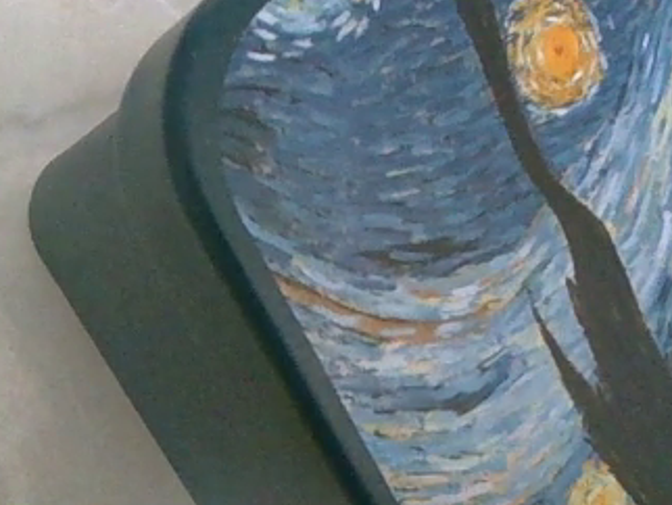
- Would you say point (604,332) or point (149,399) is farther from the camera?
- Point (149,399)
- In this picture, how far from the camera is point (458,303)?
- Approx. 3.1 inches
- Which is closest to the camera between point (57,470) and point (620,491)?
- Point (620,491)
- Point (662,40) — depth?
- Approx. 3.7 inches
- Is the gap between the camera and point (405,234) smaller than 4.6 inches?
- Yes
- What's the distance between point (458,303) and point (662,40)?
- Approx. 1.7 inches
